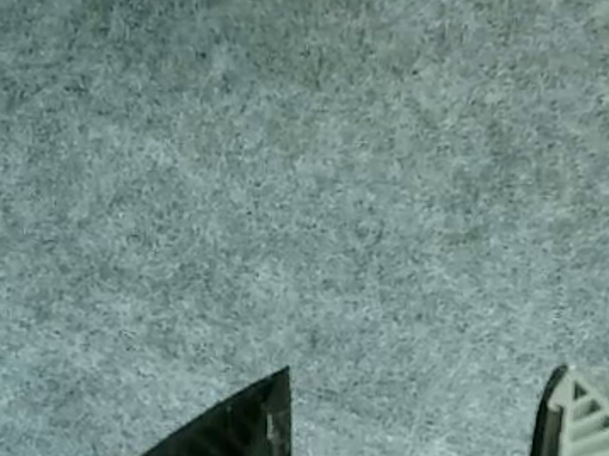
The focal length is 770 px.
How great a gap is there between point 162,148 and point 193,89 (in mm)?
18

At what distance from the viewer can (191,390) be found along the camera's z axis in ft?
0.690

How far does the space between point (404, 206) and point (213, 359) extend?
6.6cm

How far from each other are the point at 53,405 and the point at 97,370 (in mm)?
16

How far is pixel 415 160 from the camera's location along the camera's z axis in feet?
0.664

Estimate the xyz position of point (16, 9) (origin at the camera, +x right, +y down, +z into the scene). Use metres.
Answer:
(-0.076, -0.057, 0.210)

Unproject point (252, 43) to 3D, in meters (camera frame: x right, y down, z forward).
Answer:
(-0.013, -0.048, 0.205)

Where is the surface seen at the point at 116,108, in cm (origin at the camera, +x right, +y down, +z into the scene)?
(-5.0, -3.2, 20.9)

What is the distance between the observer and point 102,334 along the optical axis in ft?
0.695

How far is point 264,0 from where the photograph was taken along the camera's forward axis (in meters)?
0.204

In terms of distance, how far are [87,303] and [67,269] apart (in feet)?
0.035

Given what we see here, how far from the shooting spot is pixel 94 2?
8.20 inches

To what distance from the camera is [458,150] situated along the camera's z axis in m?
0.201

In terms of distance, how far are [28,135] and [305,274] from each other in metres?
0.083

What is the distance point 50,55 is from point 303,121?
6.9cm

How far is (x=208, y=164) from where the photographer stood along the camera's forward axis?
207 mm

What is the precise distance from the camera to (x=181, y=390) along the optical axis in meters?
0.211

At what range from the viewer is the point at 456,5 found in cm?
20.0
